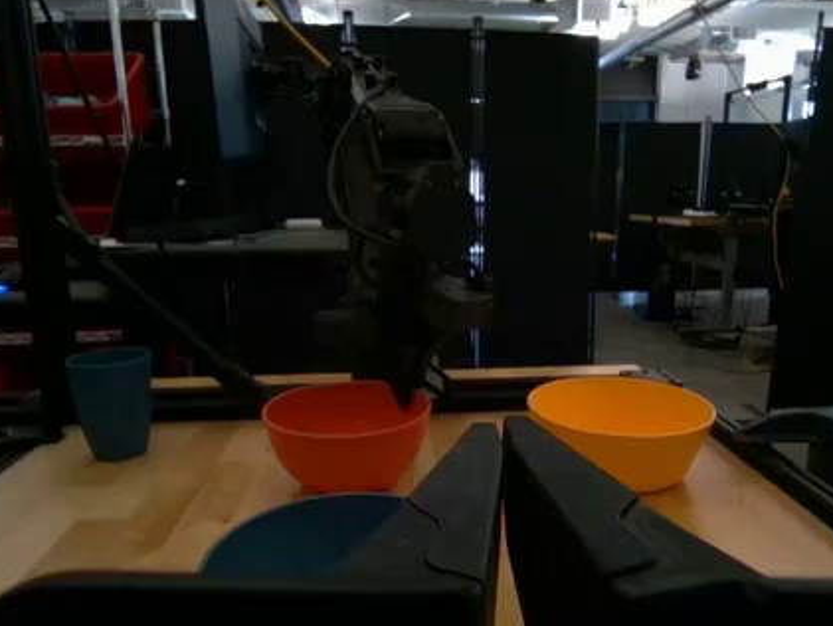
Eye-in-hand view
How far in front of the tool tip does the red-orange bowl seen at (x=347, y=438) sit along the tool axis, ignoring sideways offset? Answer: About 35.6 cm.
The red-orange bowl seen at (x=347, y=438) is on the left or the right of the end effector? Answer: Left.
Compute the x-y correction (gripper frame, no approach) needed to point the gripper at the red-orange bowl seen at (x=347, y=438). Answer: Left: 8.1 cm, down: 20.1 cm.
